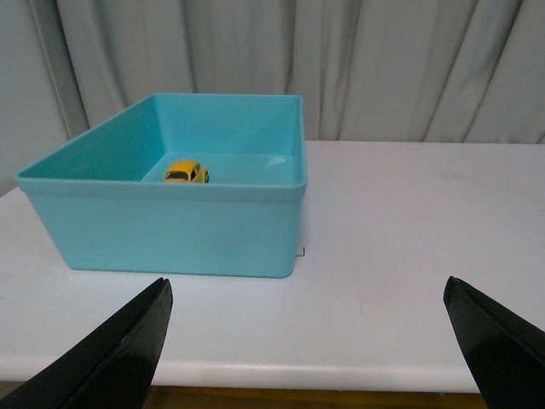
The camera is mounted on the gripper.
What distance is the yellow beetle toy near <186, 173> from the robot's fingertips? In centimeters, please.
Answer: 38.8
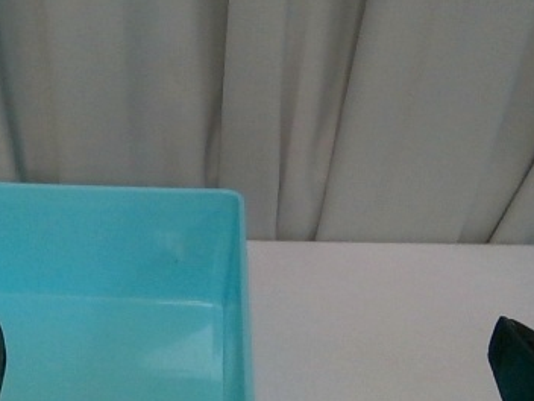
What distance is the turquoise rectangular plastic bin near <78, 324> from the robot's fingertips? In centimeters, please.
Answer: 37.2
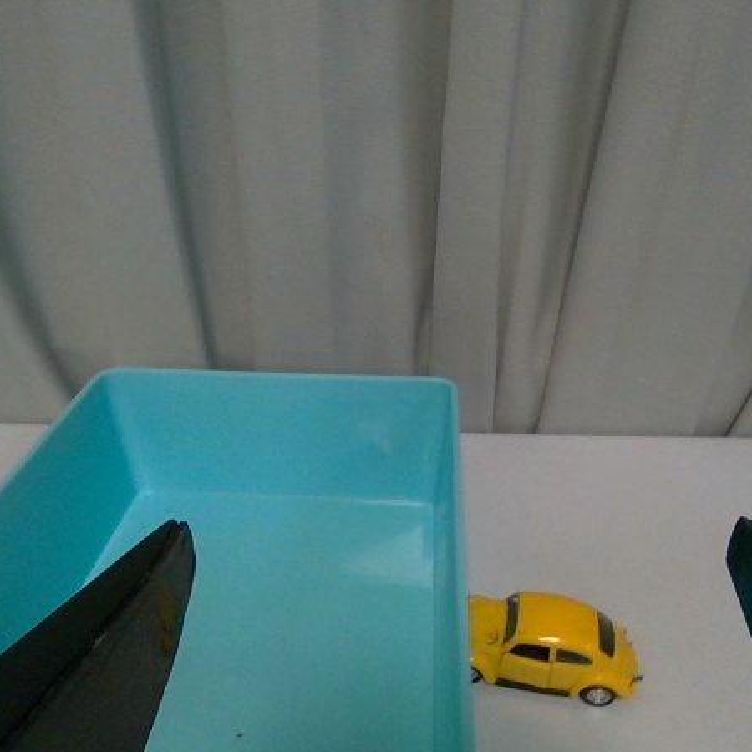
What distance is the yellow beetle toy near <550, 645> from the robot's fingertips? In centimeters, please.
Answer: 27.2
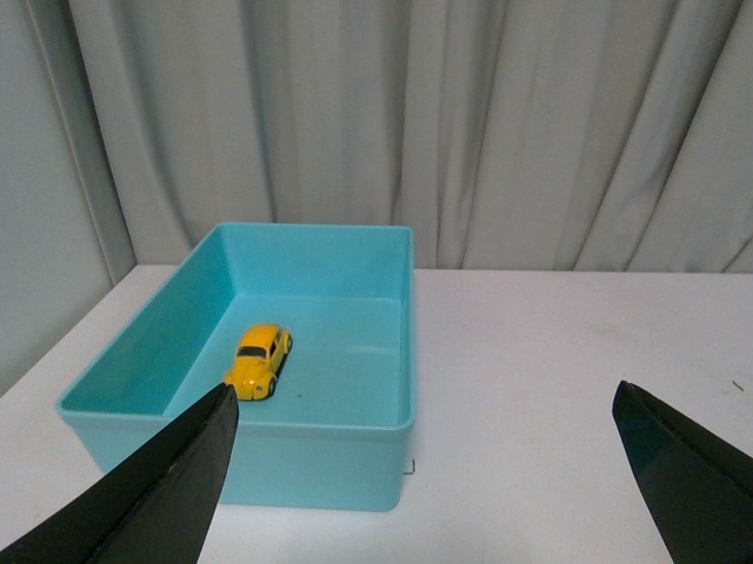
What distance is the yellow beetle toy near <260, 361> from the robot's fingertips? In centimeters, please.
Answer: 35.5
